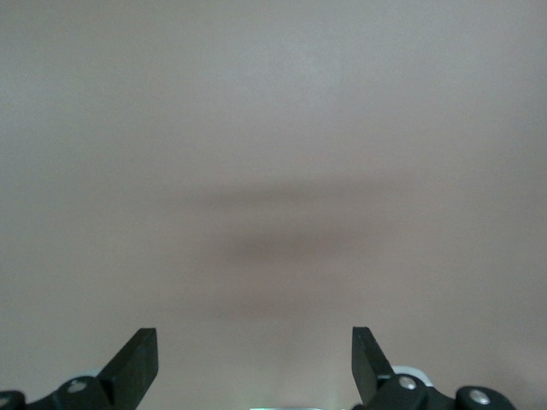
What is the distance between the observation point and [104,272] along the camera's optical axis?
604 mm

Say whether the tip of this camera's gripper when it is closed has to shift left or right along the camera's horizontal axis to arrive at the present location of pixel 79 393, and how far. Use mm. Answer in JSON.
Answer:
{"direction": "left", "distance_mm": 50}

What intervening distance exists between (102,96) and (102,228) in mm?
223

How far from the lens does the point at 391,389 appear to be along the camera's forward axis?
0.333 feet

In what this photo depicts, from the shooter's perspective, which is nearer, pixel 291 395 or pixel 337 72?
pixel 337 72

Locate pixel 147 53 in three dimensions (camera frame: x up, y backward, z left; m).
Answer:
(0.234, -0.496, 0.194)

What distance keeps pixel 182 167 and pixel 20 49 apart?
11.71 inches

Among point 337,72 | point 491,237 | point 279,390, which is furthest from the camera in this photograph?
point 279,390

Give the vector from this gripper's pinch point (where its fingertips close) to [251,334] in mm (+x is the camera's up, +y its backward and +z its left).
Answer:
(-175, -460, 36)

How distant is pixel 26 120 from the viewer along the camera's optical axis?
533 millimetres

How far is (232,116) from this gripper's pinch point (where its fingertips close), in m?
0.41

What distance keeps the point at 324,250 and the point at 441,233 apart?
19.6cm

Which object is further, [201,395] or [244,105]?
[201,395]

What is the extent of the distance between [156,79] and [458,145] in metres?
0.48

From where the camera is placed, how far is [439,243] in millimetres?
554

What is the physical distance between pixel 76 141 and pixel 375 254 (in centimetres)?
53.4

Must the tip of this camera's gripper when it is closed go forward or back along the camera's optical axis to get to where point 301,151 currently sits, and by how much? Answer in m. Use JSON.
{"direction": "forward", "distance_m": 0.362}

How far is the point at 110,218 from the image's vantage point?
1.884 ft

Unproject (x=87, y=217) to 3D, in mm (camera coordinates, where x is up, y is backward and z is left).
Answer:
(-15, -576, 330)

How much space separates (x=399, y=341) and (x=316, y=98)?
1.501 feet

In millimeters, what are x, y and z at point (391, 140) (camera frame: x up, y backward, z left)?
(106, -513, -178)

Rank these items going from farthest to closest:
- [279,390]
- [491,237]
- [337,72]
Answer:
[279,390] → [491,237] → [337,72]

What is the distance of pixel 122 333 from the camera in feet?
2.10

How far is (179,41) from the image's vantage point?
0.49 metres

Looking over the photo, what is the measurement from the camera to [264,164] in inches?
21.11

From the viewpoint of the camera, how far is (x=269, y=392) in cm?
66.2

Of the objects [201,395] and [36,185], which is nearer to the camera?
[36,185]
